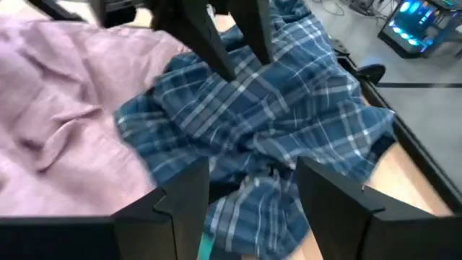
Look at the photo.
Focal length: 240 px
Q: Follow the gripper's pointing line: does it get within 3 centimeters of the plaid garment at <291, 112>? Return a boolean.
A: False
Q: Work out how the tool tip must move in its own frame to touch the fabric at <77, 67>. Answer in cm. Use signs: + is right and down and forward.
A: (-21.3, -2.5, 22.0)
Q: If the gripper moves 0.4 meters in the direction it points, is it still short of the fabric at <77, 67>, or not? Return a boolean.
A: False
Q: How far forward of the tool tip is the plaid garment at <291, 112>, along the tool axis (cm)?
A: 13.6
